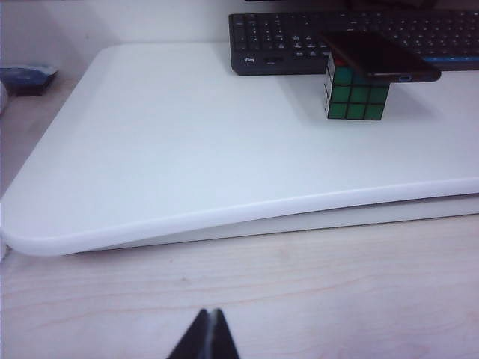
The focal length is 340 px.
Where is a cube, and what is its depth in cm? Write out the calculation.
Pixel: (353, 97)
Opposite edges: (324, 85), (387, 94)
Apparent span = √((387 − 324)² + (94 − 85)²) = 64 px
Physical span ≈ 6.6 cm
Distance = focal length × physical span / apparent span = 340 × 6.6 / 64 = 35.1 cm
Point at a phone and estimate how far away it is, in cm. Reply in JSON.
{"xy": [379, 60], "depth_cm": 33.3}
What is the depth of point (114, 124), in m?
0.364
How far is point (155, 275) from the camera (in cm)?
26.8
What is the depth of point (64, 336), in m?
0.231
